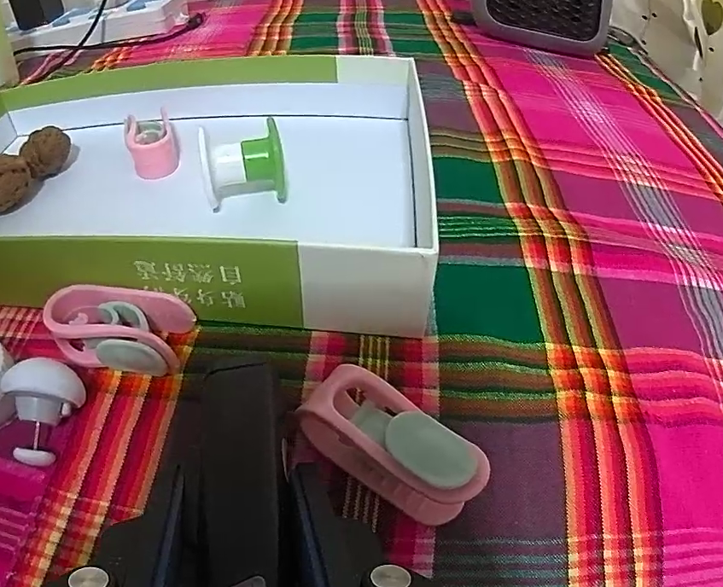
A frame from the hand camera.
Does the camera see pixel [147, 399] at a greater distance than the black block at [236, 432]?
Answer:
yes
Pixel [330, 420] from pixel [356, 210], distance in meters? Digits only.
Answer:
0.106
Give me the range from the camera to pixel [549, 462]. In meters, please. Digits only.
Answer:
0.134
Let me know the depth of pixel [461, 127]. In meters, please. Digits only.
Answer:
0.265
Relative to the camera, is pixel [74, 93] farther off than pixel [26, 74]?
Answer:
no
